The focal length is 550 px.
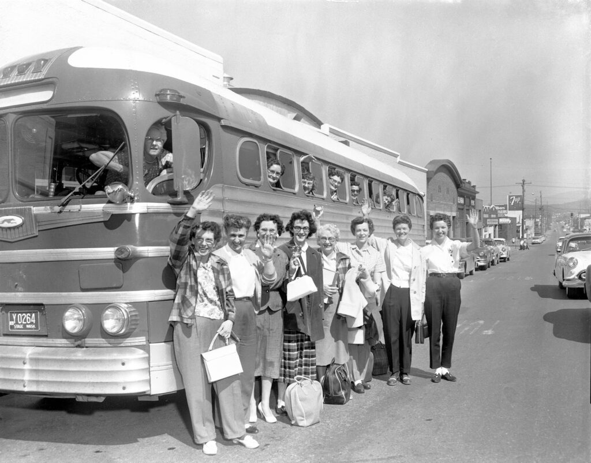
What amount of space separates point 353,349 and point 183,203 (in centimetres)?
258

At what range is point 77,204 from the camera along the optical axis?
14.4ft

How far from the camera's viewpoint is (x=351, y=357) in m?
6.06

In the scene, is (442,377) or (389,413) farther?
(442,377)

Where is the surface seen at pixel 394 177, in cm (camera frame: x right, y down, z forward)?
(223, -122, 1248)

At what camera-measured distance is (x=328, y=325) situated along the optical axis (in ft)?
18.4

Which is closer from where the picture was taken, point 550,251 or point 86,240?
point 86,240

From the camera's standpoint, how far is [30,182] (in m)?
4.62

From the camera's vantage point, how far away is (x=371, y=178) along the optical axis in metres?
10.6

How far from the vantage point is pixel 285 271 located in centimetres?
510

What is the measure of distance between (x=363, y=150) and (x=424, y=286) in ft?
67.6

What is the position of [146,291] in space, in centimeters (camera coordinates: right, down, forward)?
(-118, 48, 438)

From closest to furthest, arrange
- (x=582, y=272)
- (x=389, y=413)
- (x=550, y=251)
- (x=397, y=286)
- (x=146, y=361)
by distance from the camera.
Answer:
(x=146, y=361) < (x=389, y=413) < (x=397, y=286) < (x=582, y=272) < (x=550, y=251)

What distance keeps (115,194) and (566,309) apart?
10715 millimetres

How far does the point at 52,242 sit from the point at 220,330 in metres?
1.51

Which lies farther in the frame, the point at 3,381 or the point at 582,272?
the point at 582,272

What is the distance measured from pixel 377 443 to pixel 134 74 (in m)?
3.62

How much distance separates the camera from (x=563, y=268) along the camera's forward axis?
13.8m

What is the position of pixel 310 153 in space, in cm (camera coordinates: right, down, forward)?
(20, -107, 759)

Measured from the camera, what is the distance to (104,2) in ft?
36.0

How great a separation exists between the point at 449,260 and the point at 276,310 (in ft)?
7.71

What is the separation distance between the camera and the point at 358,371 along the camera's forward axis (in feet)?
20.1

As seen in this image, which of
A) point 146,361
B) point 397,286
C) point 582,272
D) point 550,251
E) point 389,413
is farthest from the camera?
point 550,251
